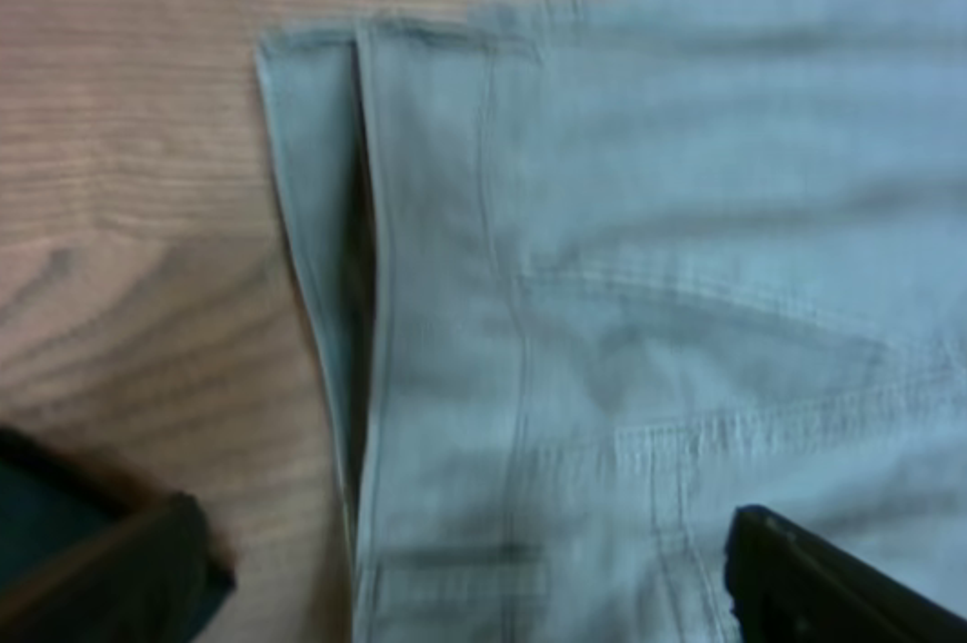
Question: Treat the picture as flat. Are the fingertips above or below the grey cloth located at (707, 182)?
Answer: below

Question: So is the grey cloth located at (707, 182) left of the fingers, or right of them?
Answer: right

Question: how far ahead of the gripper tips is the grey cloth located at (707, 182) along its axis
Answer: ~129 millimetres

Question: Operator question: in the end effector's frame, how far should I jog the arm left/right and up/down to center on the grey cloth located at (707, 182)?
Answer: right by 81 millimetres; up by 26 millimetres

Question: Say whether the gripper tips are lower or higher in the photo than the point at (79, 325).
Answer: lower

